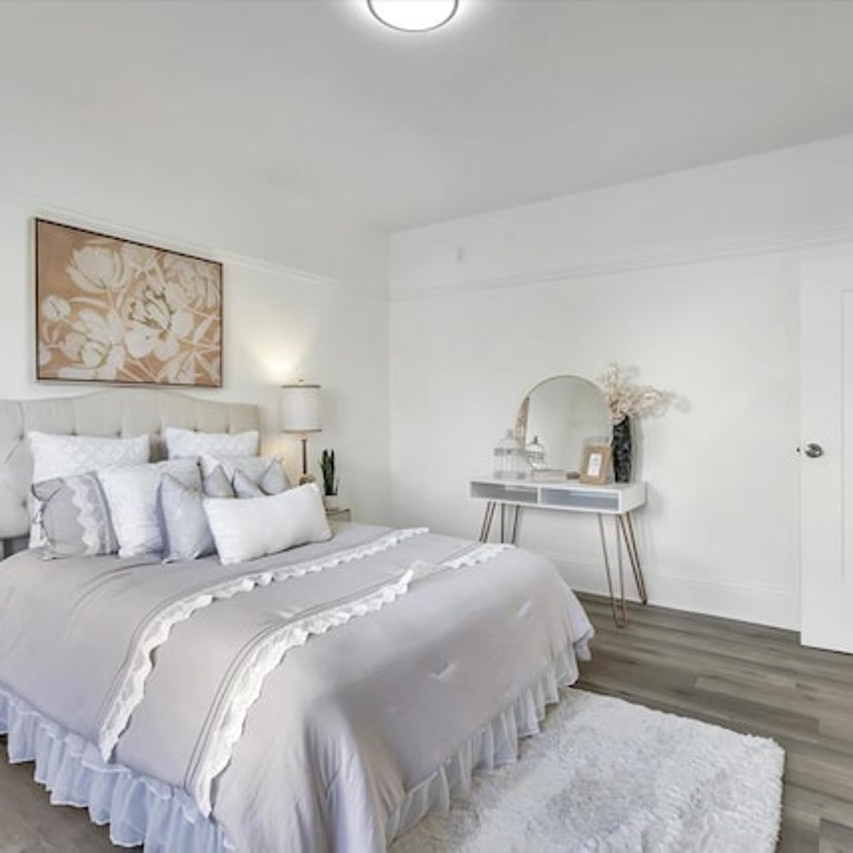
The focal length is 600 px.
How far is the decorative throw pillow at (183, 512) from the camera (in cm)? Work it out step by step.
Opposite edges: (168, 475), (181, 561)
Physical span ≈ 34.5 cm
Span in the image = √((181 − 168)² + (561 − 475)²) = 87 px
Distance = focal length × physical span ÷ span in the image = 600 × 34.5 ÷ 87 = 237.9 cm
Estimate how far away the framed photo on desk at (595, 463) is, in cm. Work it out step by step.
Opposite edges: (595, 442), (595, 484)
Physical span ≈ 26.4 cm
Span in the image = 484 − 442 = 42 px
Distance = focal length × physical span ÷ span in the image = 600 × 26.4 ÷ 42 = 377.1 cm
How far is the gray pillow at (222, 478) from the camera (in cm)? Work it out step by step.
Opposite edges: (220, 458), (220, 497)
Physical span ≈ 17.3 cm
Span in the image = 497 − 458 = 39 px
Distance = focal length × physical span ÷ span in the image = 600 × 17.3 ÷ 39 = 266.2 cm
